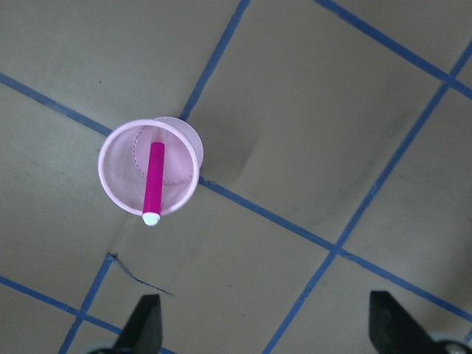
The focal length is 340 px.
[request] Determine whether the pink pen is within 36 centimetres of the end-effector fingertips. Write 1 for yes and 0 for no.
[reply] 1
